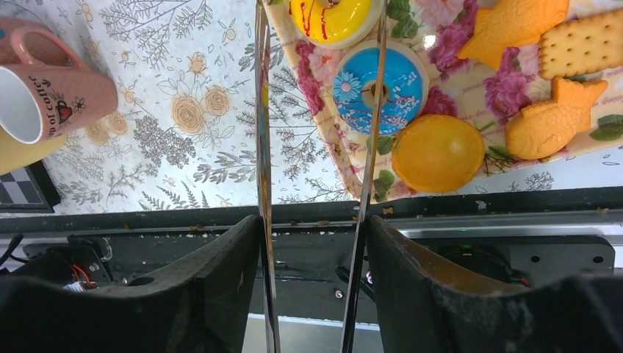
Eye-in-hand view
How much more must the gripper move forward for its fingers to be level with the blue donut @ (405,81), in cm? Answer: 10.4 centimeters more.
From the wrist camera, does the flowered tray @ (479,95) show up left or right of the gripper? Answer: The flowered tray @ (479,95)? right.
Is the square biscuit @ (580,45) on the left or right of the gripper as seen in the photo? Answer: Confirmed: right.
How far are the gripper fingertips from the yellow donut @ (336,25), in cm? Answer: Around 13.9 centimeters, I'd say.
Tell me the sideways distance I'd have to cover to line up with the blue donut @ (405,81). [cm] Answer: Approximately 6.1 centimeters right.
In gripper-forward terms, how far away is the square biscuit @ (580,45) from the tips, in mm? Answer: 103 millimeters in the pointing direction.
